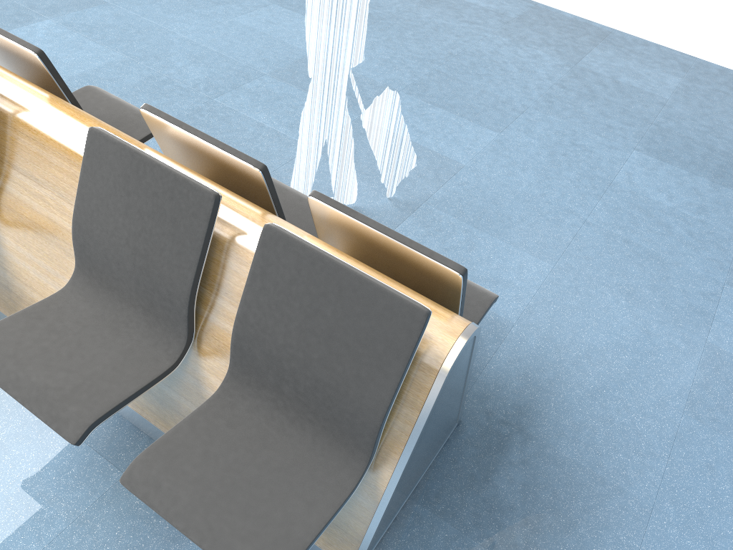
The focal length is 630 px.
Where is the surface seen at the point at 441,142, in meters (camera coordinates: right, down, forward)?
(0.45, -0.80, 3.81)

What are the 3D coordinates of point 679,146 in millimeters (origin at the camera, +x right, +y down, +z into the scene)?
(2066, -848, 4188)

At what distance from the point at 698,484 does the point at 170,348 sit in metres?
1.90

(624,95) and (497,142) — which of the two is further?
(624,95)

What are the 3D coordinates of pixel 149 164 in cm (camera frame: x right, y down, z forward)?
(-60, -31, 176)

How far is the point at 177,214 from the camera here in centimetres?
175

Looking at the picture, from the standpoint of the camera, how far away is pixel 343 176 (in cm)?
306

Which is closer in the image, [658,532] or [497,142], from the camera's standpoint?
[658,532]

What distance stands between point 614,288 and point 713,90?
9.45ft

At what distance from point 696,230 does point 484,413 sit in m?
1.91

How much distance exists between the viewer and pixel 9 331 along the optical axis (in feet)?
6.11

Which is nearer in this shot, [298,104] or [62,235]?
[62,235]

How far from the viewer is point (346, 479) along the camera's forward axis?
1686 mm

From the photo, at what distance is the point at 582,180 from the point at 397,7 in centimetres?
256

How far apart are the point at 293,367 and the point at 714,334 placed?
7.03 feet

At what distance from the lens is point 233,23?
465 cm

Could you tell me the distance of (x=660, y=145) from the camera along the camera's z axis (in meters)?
4.16

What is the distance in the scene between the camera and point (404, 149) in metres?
3.14

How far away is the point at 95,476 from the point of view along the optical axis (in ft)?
6.56

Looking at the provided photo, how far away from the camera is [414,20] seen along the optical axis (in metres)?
5.17

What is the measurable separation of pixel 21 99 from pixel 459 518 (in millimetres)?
1987

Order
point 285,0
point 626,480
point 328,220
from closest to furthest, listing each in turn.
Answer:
point 328,220 < point 626,480 < point 285,0

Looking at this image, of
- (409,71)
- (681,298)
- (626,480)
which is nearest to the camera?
(626,480)
